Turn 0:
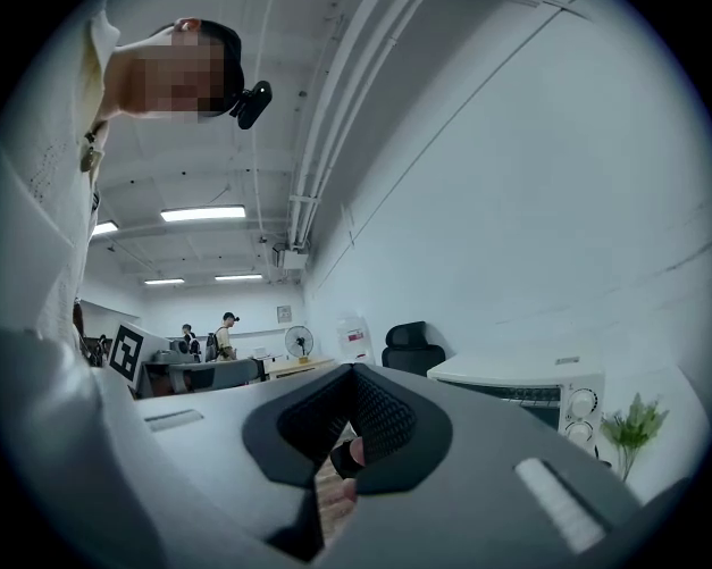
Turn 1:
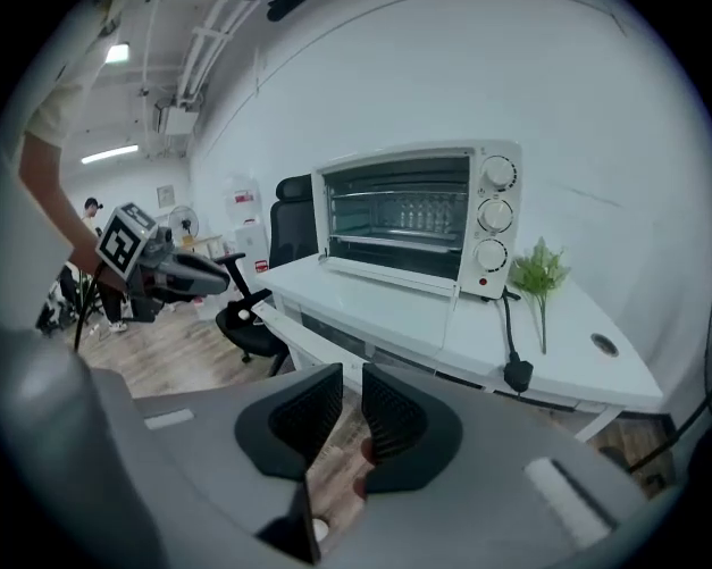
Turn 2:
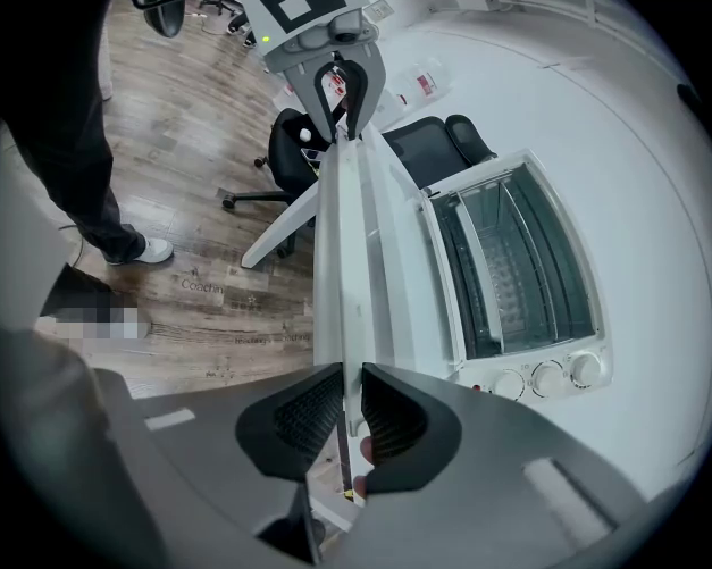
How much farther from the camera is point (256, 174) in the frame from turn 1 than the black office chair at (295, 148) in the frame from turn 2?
72 cm
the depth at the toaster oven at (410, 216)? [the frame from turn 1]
51 cm
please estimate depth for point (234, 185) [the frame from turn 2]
75 cm
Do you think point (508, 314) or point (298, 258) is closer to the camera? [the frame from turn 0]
point (508, 314)
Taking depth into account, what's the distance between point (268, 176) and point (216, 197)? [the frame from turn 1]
164 cm
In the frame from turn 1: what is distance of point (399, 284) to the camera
34 cm
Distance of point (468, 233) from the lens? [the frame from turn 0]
78 cm
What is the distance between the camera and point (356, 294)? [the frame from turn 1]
33 cm
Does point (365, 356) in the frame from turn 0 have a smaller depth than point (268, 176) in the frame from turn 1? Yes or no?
no
